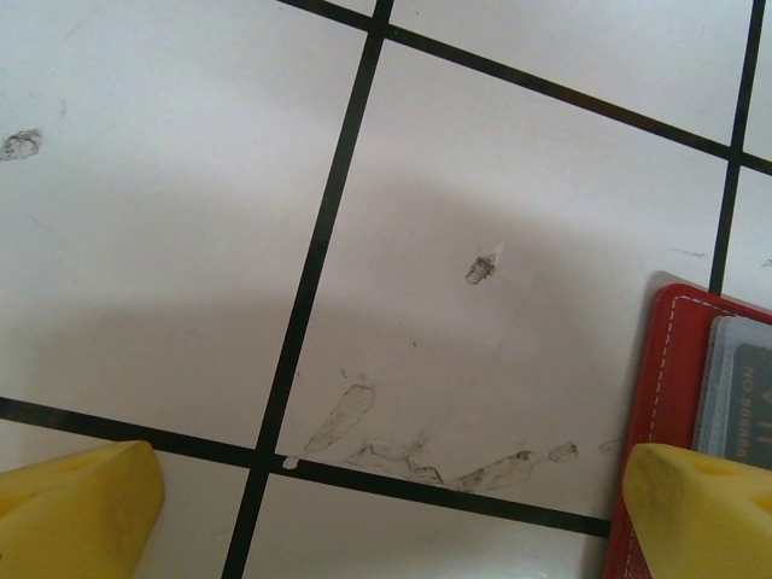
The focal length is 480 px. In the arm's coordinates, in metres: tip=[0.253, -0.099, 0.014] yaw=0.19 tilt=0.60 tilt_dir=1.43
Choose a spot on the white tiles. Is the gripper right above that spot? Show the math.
White tiles: pixel (168, 181)
Where the gripper would land: (381, 455)
Error right in the image ~ -0.046 m
Error up in the image ~ 0.058 m
Image right, in the arm's axes = (cos(yaw), sin(yaw)) = (cos(0.19), sin(0.19)) = (0.982, 0.189)
Image up, in the arm's axes = (-sin(yaw), cos(yaw)) = (-0.189, 0.982)
Move = error right * image right + error up * image up = -0.046 * (0.982, 0.189) + 0.058 * (-0.189, 0.982) = (-0.056, 0.048) m
New position = tip + move = (0.253, -0.099) + (-0.056, 0.048) = (0.197, -0.051) m
Length of the move = sqrt((-0.056)**2 + 0.048**2) = 0.074 m
Lined up (within 0.02 m)? 0.074 >= 0.02, so no
